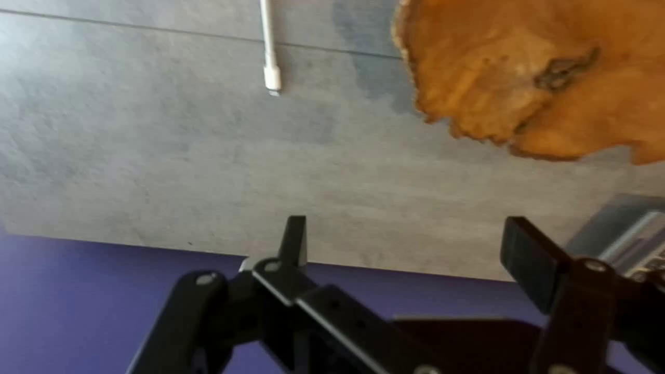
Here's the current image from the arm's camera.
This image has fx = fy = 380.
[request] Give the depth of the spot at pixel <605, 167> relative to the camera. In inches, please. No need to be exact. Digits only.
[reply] 12
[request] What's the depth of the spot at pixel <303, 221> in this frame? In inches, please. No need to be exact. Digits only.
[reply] 6
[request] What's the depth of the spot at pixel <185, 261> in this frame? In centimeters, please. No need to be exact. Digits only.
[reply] 41
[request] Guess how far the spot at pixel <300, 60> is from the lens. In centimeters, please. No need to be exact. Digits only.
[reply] 25
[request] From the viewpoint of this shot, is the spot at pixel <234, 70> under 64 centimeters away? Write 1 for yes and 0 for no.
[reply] 1
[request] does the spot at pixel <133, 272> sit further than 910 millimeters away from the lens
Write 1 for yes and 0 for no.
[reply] 0
